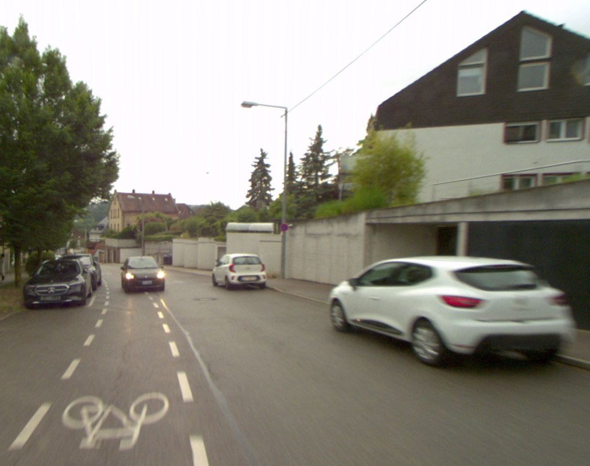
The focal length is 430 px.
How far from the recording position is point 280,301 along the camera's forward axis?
15.0m

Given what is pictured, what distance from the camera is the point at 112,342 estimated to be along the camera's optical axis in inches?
297

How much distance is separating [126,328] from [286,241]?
1430cm

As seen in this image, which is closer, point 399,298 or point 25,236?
point 399,298

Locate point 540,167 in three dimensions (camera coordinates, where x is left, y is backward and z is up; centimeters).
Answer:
(-1096, -2537, 304)

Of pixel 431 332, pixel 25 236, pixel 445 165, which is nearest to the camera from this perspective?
pixel 431 332

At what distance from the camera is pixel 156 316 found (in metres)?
10.9

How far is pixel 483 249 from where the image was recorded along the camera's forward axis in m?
11.9

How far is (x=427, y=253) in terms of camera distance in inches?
656

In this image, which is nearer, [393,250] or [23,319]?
[23,319]

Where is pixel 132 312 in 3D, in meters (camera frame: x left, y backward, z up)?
(4.64, -11.56, -2.26)

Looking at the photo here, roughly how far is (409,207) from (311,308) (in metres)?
5.11

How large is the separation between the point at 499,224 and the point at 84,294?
10.8 meters

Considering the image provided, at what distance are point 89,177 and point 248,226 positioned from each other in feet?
65.8

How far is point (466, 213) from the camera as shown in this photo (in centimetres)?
1243

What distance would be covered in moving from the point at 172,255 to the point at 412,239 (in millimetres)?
34843

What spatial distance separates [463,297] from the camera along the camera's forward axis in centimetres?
628

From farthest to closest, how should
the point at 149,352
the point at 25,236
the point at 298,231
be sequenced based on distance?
the point at 298,231, the point at 25,236, the point at 149,352

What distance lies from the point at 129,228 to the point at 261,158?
28.8 meters

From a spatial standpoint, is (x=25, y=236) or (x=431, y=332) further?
(x=25, y=236)

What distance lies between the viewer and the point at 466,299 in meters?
6.20

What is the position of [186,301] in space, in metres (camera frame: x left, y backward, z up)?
(3.78, -14.33, -2.33)

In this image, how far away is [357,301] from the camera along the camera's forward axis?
8068 mm
